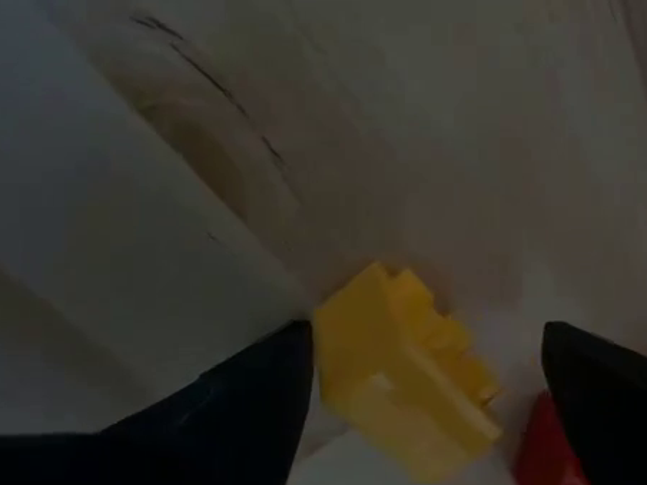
Query: depth of the yellow block at 408,386
I need it in cm. Round it.
Result: around 9 cm
